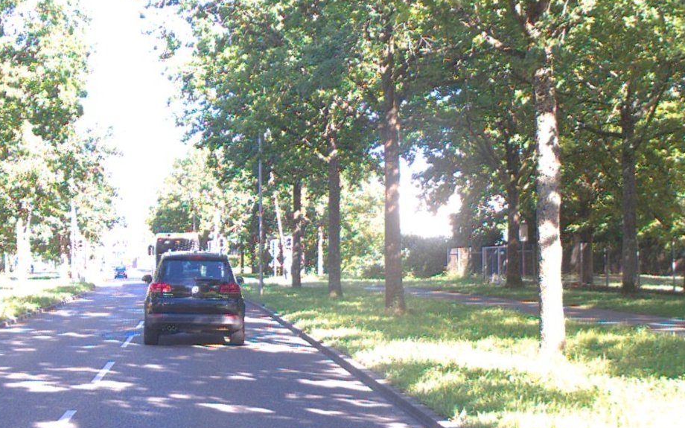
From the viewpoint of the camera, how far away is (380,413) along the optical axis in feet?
40.7

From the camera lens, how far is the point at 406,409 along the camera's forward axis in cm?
1260

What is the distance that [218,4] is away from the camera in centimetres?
2791

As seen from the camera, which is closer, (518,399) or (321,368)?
(518,399)

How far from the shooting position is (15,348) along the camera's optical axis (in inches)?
821

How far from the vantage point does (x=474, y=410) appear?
1114 centimetres

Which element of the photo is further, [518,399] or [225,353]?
[225,353]

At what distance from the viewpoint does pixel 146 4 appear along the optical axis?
30120 millimetres

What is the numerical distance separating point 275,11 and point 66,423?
52.5 feet

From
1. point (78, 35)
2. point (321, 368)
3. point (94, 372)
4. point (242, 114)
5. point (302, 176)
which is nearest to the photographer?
point (94, 372)

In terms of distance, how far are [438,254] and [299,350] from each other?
167 ft

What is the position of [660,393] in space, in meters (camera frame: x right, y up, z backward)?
(3.37, -1.83, -13.11)

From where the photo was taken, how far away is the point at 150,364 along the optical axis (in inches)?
685

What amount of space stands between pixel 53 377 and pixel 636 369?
7.46 m

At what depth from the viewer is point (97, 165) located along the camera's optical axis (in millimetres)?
57215

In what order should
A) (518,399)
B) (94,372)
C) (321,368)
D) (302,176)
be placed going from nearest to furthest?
1. (518,399)
2. (94,372)
3. (321,368)
4. (302,176)

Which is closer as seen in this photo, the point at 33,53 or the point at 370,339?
the point at 370,339

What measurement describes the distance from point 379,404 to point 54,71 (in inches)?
846

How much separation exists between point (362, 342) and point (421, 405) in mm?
6779

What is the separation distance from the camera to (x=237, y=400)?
13106 mm

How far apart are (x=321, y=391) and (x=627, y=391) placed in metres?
3.48

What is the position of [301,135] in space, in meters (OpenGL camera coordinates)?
(-1.42, 2.55, -41.48)

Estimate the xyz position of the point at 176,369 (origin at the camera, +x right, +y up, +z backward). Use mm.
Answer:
(-2347, -2093, -16820)
